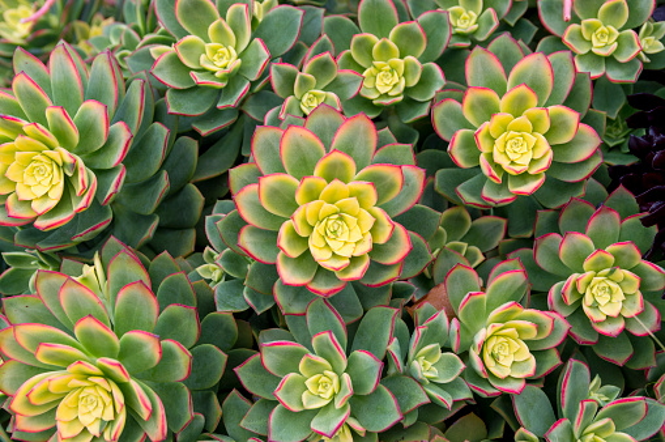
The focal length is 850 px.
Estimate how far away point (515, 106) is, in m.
0.651
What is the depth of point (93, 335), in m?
0.584
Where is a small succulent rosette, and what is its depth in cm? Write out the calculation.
Position in the image: (329, 204)
Edge pixels: (243, 165), (429, 256)
Apparent size = sqrt((429 - 243)^2 + (256 - 165)^2) = 207 px
Real size ≈ 14.6 cm
Depth = focal length * real size / apparent size = 850 * 14.6 / 207 = 60.0 cm
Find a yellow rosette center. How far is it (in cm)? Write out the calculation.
Position in the image: (507, 355)
Edge pixels: (489, 336), (527, 375)
Apparent size = sqrt((527 - 489)^2 + (375 - 336)^2) = 54 px
Real size ≈ 3.9 cm
Depth = focal length * real size / apparent size = 850 * 3.9 / 54 = 61.4 cm
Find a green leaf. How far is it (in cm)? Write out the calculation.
Position in the image: (65, 80)
Edge pixels: (56, 46), (73, 114)
Apparent size = sqrt((73 - 56)^2 + (114 - 46)^2) = 70 px
Real size ≈ 5.5 cm
Depth = focal length * real size / apparent size = 850 * 5.5 / 70 = 66.8 cm
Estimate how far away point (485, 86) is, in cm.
66.7
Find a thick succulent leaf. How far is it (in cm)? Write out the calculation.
Position in the image: (376, 409)
Edge pixels: (352, 407), (401, 413)
Apparent size = sqrt((401 - 352)^2 + (413 - 407)^2) = 49 px
Real size ≈ 3.5 cm
Depth = focal length * real size / apparent size = 850 * 3.5 / 49 = 60.7 cm
